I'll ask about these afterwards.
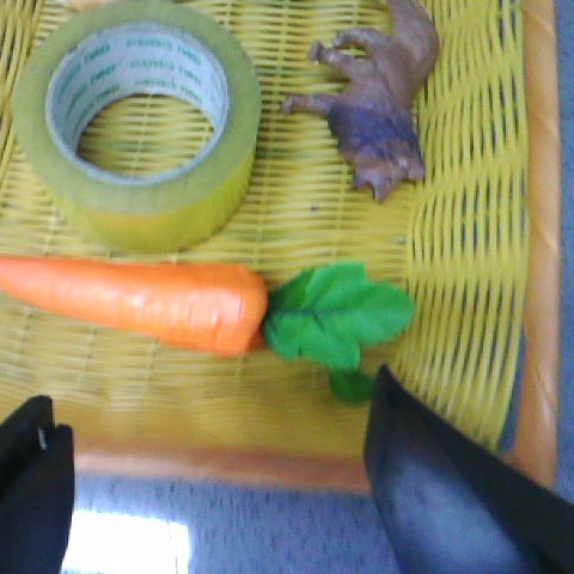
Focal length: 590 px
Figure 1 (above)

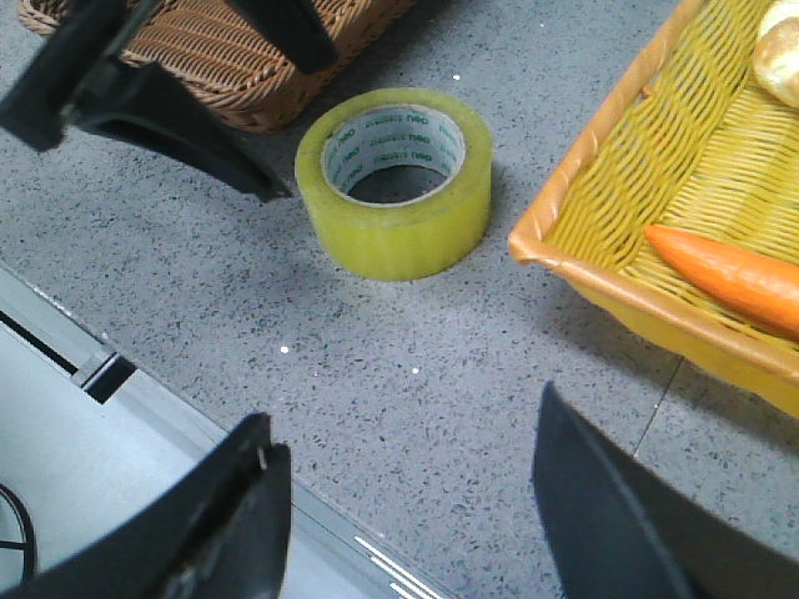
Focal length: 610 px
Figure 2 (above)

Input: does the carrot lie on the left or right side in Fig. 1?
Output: left
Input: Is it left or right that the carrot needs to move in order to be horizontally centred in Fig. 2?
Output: left
